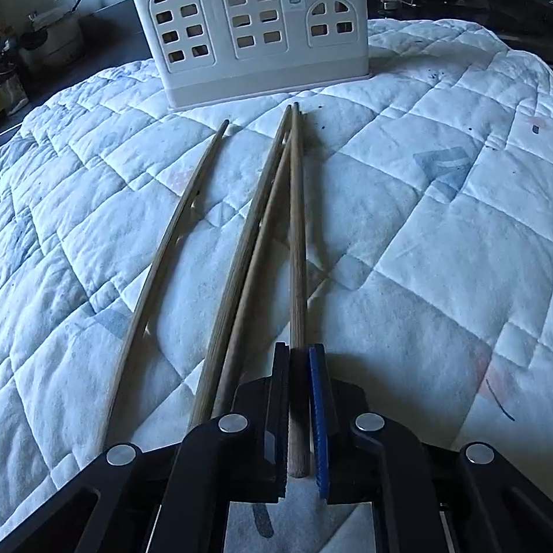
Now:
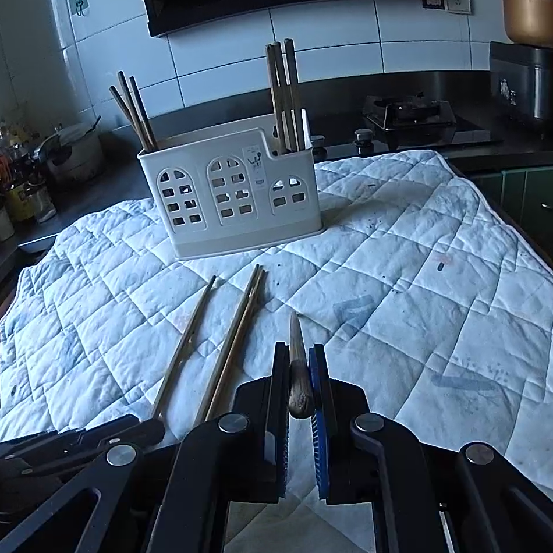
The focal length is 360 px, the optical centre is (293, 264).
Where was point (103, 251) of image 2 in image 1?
[76, 119]
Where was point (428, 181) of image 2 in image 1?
[485, 47]
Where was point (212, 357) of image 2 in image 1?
[232, 227]
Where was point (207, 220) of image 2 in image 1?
[217, 53]
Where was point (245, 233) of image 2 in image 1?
[269, 70]
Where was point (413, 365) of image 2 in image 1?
[547, 246]
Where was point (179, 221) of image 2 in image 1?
[177, 56]
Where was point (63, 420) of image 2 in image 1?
[2, 348]
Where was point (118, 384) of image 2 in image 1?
[80, 281]
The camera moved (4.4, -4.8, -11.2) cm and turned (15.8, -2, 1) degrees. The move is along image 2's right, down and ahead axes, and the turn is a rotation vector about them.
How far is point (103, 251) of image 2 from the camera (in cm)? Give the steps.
Match in image 1: (76, 119)
Lens distortion: too large to triangulate
Estimated depth ≈ 51.2 cm
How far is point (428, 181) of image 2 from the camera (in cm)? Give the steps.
Match in image 1: (485, 47)
Lens distortion: too large to triangulate
Estimated depth ≈ 50.4 cm
